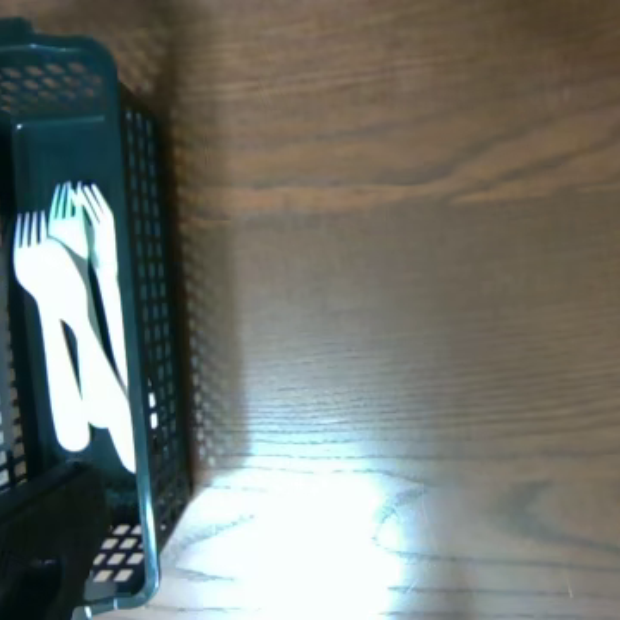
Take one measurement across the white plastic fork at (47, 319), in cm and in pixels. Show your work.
Real size ≈ 15.8 cm
Opposite edges: (20, 214), (80, 449)
Size in pixels = √((80 − 20)² + (449 − 214)²) = 243 px
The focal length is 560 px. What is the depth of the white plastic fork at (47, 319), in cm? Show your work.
Distance = focal length × real size / size in pixels = 560 × 15.8 / 243 = 36.4 cm
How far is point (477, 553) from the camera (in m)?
0.36
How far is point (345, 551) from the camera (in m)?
0.37
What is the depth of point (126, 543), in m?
0.35
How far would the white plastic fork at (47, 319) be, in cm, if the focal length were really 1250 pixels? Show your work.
Distance = focal length × real size / size in pixels = 1250 × 15.8 / 243 = 81.3 cm
